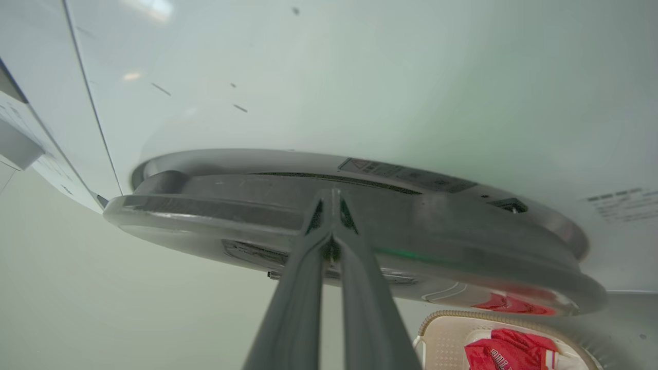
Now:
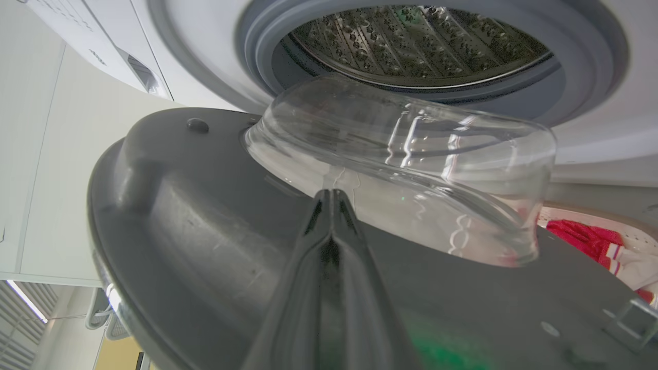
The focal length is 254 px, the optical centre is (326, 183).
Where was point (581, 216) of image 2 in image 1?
[515, 325]
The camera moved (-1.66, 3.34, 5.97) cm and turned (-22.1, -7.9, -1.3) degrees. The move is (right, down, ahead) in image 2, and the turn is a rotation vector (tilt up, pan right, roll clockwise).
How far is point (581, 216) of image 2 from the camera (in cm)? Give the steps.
Match in image 1: (515, 325)
Lens distortion: too large to triangulate
Estimated depth: about 39.1 cm
